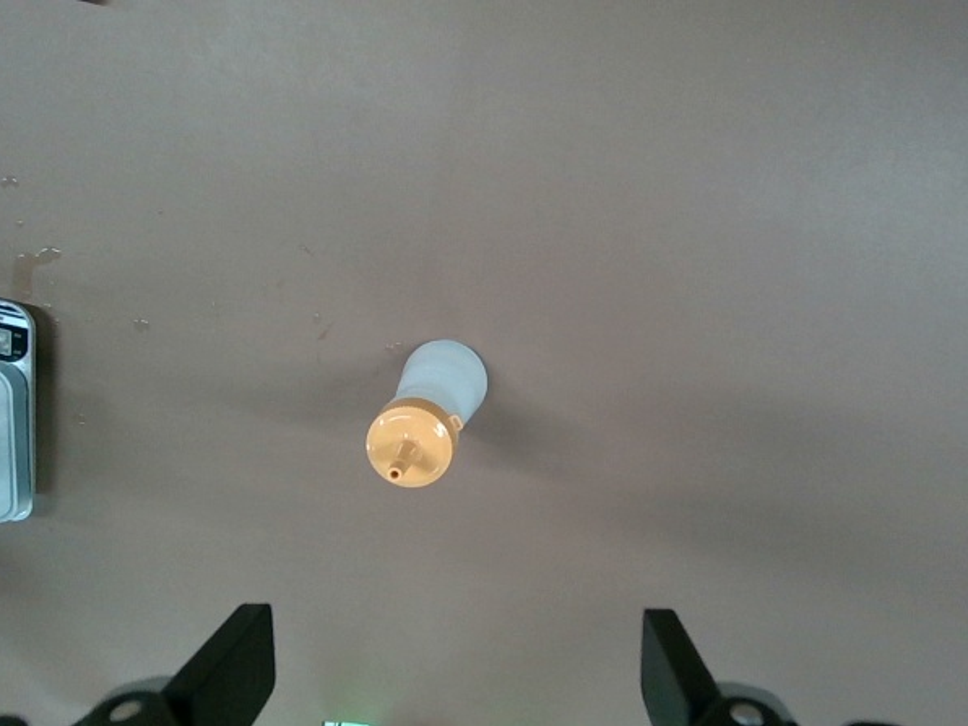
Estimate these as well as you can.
Q1. wrist view, fingers at the bottle at pixel (423, 418), up or down?
A1. up

Q2. How far must I translate sideways so my jaws align with the bottle at pixel (423, 418)? I need it in cm.
A2. left: 3.5 cm

Q3. The bottle at pixel (423, 418) — depth? I need it in cm.
A3. roughly 37.3 cm

